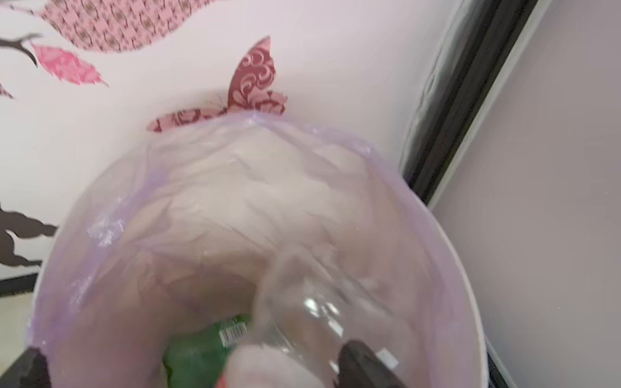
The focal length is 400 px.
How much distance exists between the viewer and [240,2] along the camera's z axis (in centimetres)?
36.6

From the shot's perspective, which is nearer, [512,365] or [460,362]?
[460,362]

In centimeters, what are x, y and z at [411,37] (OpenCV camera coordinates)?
(10.7, -16.8, 48.3)

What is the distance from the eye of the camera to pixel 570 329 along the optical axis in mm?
507

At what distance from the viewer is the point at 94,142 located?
0.426 m

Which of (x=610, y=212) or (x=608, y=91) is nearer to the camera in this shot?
(x=608, y=91)

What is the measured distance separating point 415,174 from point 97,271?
48.1 cm

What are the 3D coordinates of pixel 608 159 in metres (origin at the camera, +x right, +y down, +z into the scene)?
(0.237, -0.033, 0.422)

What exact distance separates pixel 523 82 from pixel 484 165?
0.110 m

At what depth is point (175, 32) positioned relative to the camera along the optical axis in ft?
1.188

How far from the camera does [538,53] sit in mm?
454

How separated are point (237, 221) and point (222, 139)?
0.116 metres

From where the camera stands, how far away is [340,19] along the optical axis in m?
0.428

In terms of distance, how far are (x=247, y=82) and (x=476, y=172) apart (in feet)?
1.007

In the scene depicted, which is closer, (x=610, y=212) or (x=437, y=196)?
(x=610, y=212)

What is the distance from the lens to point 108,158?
45.3 centimetres

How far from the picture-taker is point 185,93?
16.70 inches
